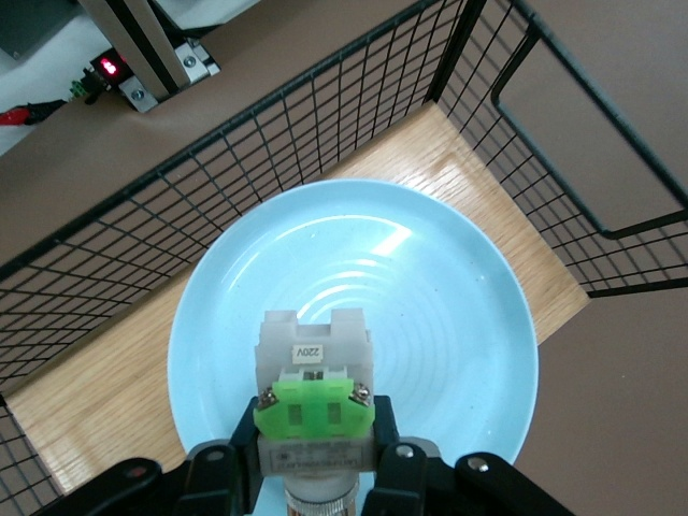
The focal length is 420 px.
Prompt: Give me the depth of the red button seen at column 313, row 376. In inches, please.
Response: 4.9 in

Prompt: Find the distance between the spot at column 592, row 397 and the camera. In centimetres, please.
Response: 39.6 cm

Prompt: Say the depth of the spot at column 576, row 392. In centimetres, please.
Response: 39.5 cm

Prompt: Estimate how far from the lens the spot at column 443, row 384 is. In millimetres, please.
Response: 234 mm

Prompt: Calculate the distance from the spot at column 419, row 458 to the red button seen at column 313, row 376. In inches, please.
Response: 1.5 in

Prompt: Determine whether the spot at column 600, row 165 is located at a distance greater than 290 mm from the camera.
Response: yes

